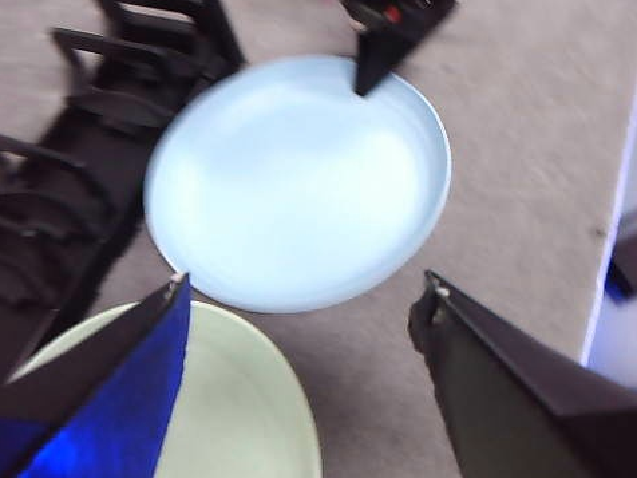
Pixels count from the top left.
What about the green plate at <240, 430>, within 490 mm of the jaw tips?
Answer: Yes.
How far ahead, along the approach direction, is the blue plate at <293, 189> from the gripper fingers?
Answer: 27.4 cm in the pointing direction.
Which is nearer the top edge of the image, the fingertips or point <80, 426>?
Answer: The fingertips are nearer the top of the image than point <80, 426>.
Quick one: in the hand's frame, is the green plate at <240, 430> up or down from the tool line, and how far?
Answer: You'd move 18.1 cm down.
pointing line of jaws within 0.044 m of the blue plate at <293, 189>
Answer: No.
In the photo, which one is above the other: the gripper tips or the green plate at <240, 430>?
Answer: The gripper tips appear above the green plate at <240, 430> in the photo.
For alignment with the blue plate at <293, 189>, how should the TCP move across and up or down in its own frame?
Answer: Move the gripper 0.9 cm left and 8.8 cm down.
